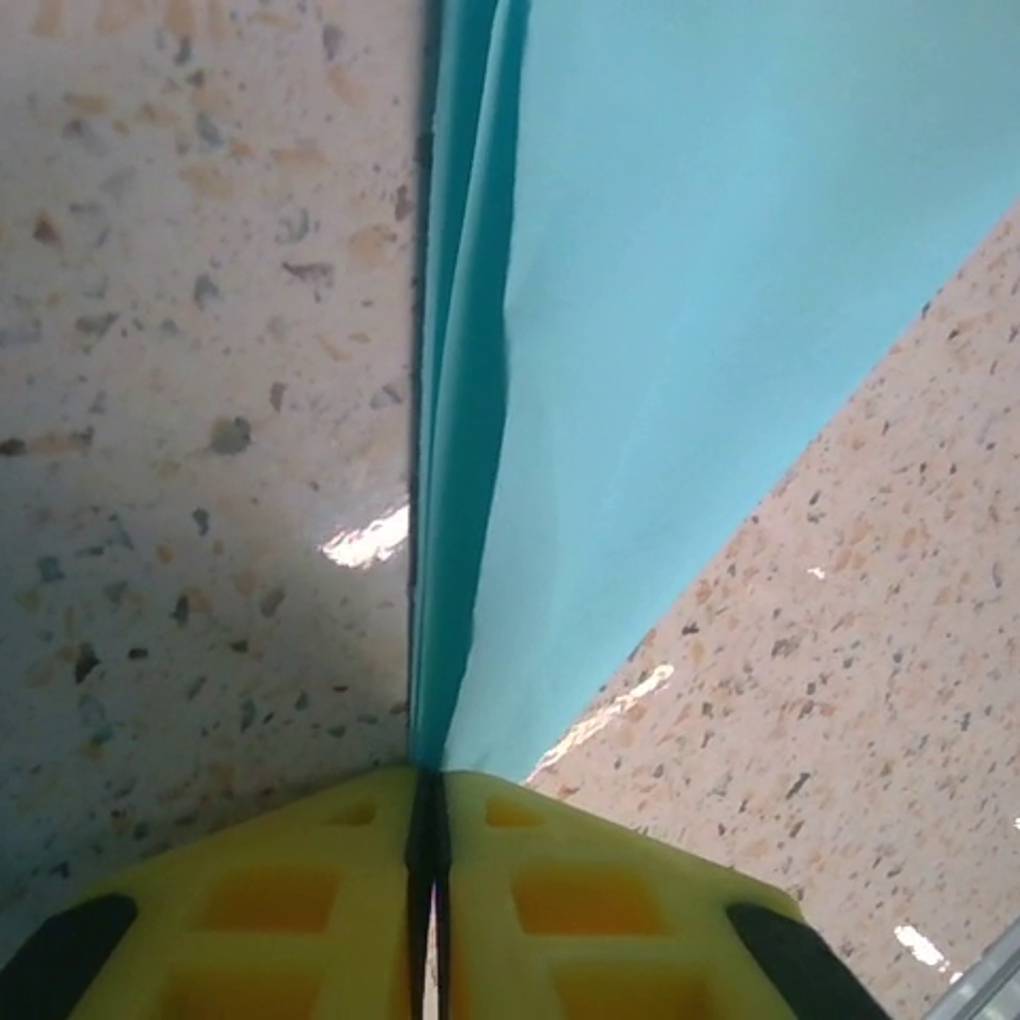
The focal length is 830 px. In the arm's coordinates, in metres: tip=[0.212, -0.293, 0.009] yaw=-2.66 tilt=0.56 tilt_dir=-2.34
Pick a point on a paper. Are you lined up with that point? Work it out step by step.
Paper: at (693, 277)
Going straight down, the gripper lands at: (423, 807)
Error right in the picture ≈ 0.033 m
Error up in the picture ≈ 0.057 m
Picture right, in the arm's axes = (cos(yaw), sin(yaw)) = (cos(-2.66), sin(-2.66)) = (-0.886, -0.463)
Picture up, in the arm's axes = (-sin(yaw), cos(yaw)) = (0.463, -0.886)
Move = error right · picture right + error up · picture up = 0.033 · (-0.886, -0.463) + 0.057 · (0.463, -0.886) = (-0.003, -0.066) m
Goal = tip + move = (0.212, -0.293) + (-0.003, -0.066) = (0.209, -0.359) m
Length of the move = √((-0.003)² + (-0.066)²) = 0.066 m
Lined up (within 0.02 m)? 0.066 ≥ 0.02, so no
